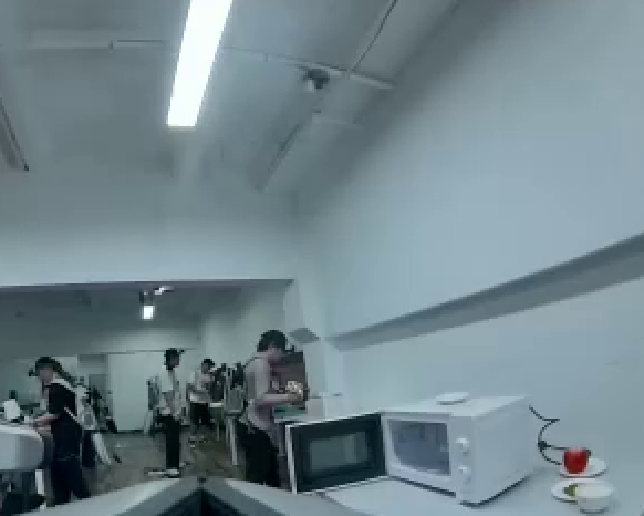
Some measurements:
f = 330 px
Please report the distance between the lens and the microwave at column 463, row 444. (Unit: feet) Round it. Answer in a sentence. The estimated depth of the microwave at column 463, row 444 from the camera is 3 feet.
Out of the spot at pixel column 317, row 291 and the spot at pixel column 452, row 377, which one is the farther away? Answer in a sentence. Depth comparison of the spot at pixel column 317, row 291 and the spot at pixel column 452, row 377: the farther is the spot at pixel column 317, row 291.
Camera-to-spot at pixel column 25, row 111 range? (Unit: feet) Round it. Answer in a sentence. The distance between the lens and the spot at pixel column 25, row 111 is 7 feet.
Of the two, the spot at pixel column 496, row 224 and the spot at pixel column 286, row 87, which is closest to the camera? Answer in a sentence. Measured from the camera, the closer of the spot at pixel column 496, row 224 and the spot at pixel column 286, row 87 is the spot at pixel column 496, row 224.
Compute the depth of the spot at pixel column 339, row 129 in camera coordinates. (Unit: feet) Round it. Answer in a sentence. In camera coordinates, the spot at pixel column 339, row 129 has a depth of 10 feet.
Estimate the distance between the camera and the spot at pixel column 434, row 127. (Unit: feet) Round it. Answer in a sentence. The z-distance from the camera to the spot at pixel column 434, row 127 is 8 feet.
